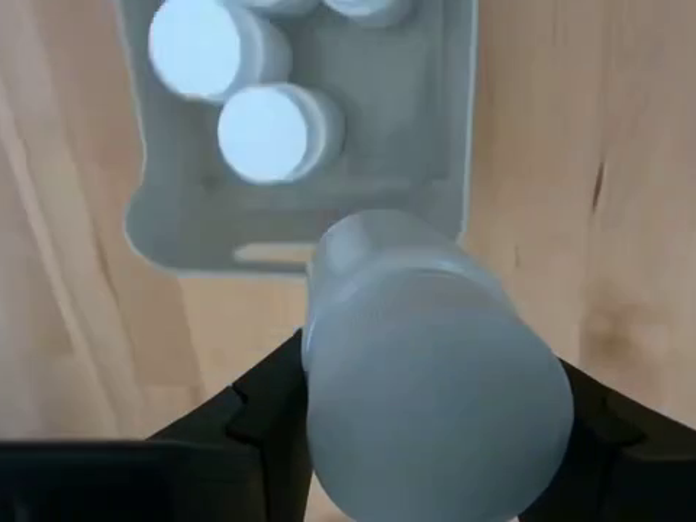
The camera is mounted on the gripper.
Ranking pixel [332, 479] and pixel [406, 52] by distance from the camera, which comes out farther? pixel [406, 52]
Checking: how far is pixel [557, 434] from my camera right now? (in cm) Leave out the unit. 6.4
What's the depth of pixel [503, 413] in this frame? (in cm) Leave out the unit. 6.3
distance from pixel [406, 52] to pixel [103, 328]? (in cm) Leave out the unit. 26.0
